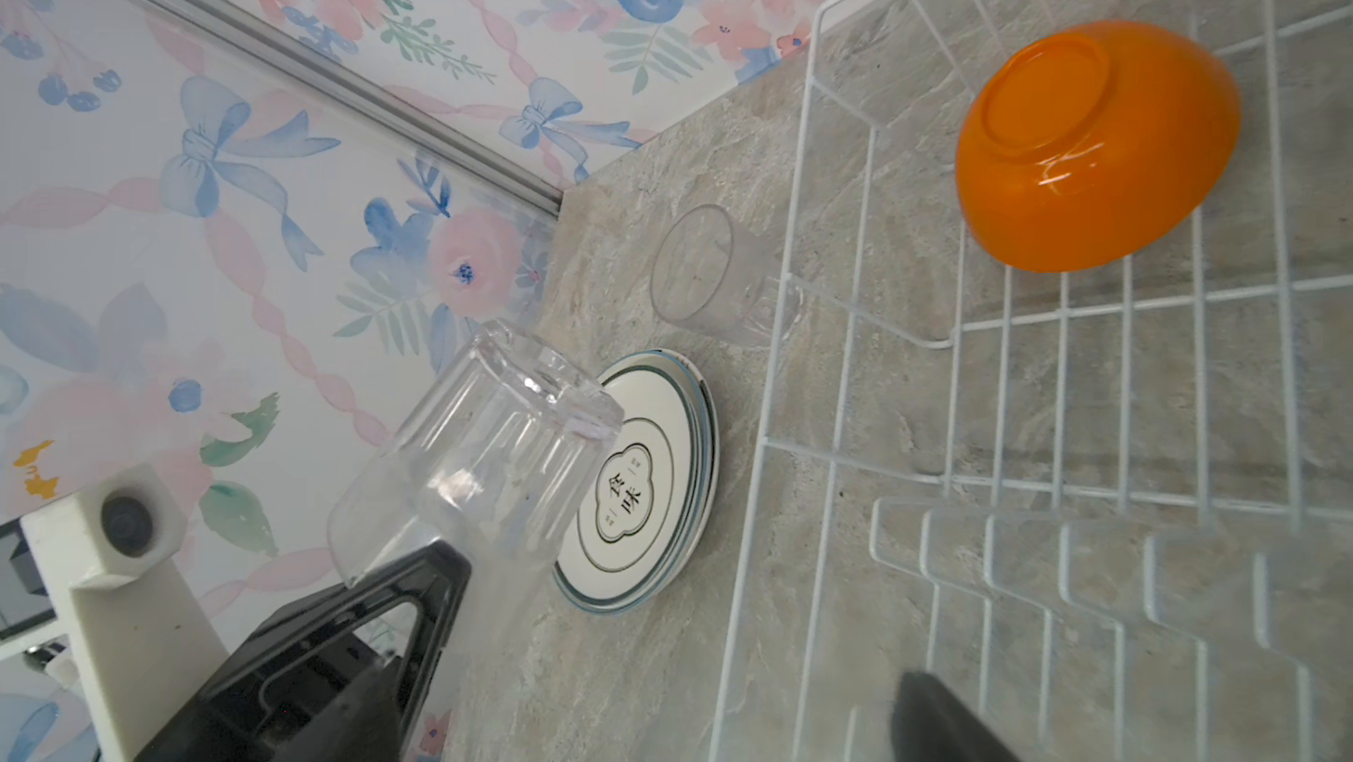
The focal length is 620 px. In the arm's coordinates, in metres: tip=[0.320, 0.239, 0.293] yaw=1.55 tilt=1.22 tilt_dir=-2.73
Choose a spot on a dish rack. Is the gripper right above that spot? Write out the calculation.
Dish rack: at (1190, 492)
Where the gripper would land: (1160, 736)
Offset right in the picture ~ 0.042 m
Offset up in the picture ~ 0.083 m
Picture right, in the arm's axes = (cos(yaw), sin(yaw)) = (cos(1.55), sin(1.55)) = (0.021, 1.000)
Picture up, in the arm's axes = (-sin(yaw), cos(yaw)) = (-1.000, 0.021)
Move = offset right * picture right + offset up * picture up = 0.042 * (0.021, 1.000) + 0.083 * (-1.000, 0.021) = (-0.082, 0.044) m
Target = tip + move = (0.320, 0.239) + (-0.082, 0.044) = (0.238, 0.283) m
Distance to move = sqrt((-0.082)**2 + 0.044**2) = 0.093 m
Lined up (within 0.02 m)? 0.093 >= 0.02, so no
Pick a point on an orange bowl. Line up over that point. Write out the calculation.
Orange bowl: at (1097, 139)
Where the gripper would land: (1160, 736)
Offset right in the picture ~ 0.073 m (measured parallel to the ground, though from here the point appears left of the landing spot)
Offset up in the picture ~ 0.203 m
Picture right, in the arm's axes = (cos(yaw), sin(yaw)) = (cos(1.55), sin(1.55)) = (0.021, 1.000)
Picture up, in the arm's axes = (-sin(yaw), cos(yaw)) = (-1.000, 0.021)
Move = offset right * picture right + offset up * picture up = 0.073 * (0.021, 1.000) + 0.203 * (-1.000, 0.021) = (-0.201, 0.077) m
Target = tip + move = (0.320, 0.239) + (-0.201, 0.077) = (0.119, 0.316) m
Distance to move = sqrt((-0.201)**2 + 0.077**2) = 0.215 m
Lined up to begin with (within 0.02 m)? 0.215 >= 0.02, so no
